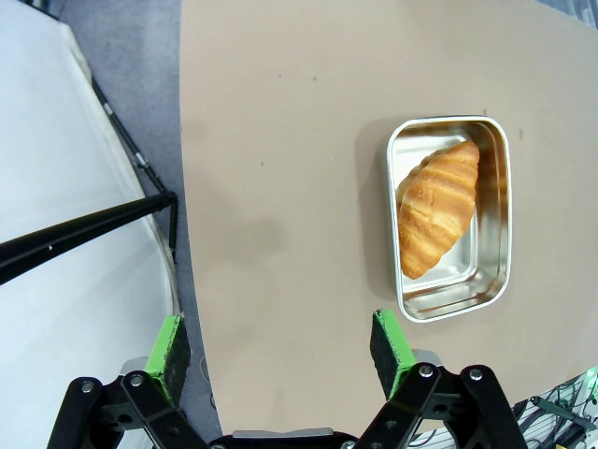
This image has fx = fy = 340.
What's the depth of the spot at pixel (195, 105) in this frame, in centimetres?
30.8 centimetres.
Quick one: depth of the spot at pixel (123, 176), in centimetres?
103.8 centimetres.
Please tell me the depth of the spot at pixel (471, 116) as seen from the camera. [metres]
0.287 metres.
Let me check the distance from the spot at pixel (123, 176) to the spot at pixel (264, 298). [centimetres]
90.8 centimetres.
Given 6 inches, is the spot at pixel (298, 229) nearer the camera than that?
No.
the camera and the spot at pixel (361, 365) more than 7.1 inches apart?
Yes.
